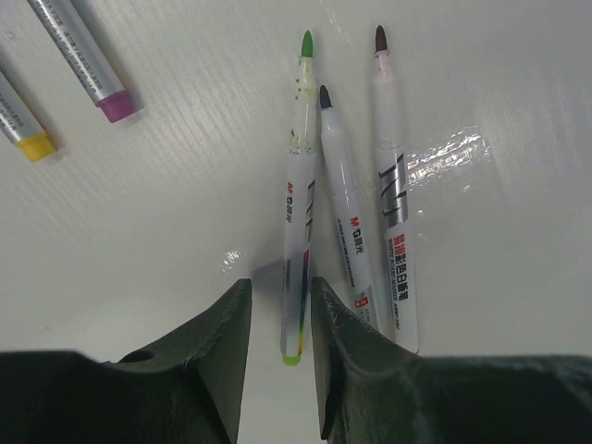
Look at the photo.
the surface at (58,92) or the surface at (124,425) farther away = surface at (58,92)
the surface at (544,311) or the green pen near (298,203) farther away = surface at (544,311)
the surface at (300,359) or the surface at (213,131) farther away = surface at (300,359)
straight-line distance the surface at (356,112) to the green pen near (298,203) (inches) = 1.5
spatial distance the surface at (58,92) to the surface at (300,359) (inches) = 5.6
